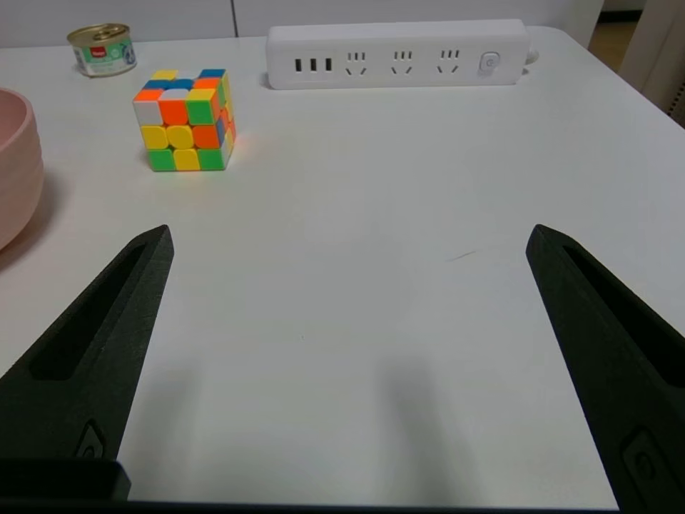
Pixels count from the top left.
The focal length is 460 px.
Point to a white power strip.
(395, 55)

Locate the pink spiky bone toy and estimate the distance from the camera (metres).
not visible

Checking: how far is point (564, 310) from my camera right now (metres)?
0.103 meters

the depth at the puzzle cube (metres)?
0.313 meters

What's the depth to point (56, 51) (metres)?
0.554 meters

